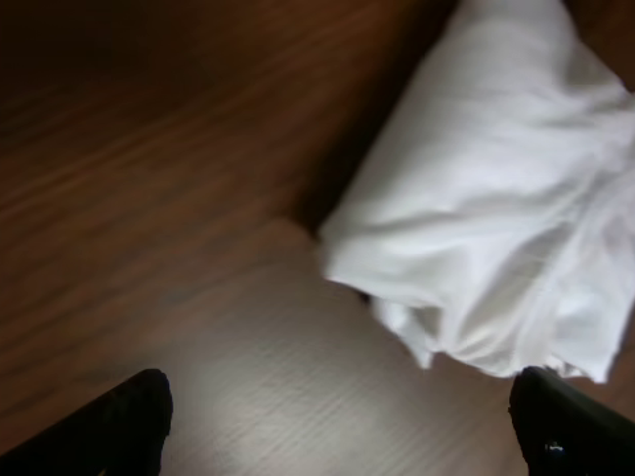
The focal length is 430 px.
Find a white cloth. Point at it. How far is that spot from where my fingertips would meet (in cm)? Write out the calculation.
Where the fingertips would meet: at (339, 390), depth ≈ 9.5 cm
White cloth: at (486, 226), depth ≈ 21.7 cm
Forward = object depth - fingertip depth = 21.7 - 9.5 = 12.2 cm
Right of the fingertips ≈ 7.3 cm
Down from the fingertips ≈ -4.0 cm
Distance = sqrt(forward^2 + right^2 + down^2) = sqrt(12.2^2 + 7.3^2 + (-4.0)^2) = 14.8 cm
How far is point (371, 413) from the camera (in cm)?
25.3
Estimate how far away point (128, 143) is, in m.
0.19
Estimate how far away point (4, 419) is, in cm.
18.4
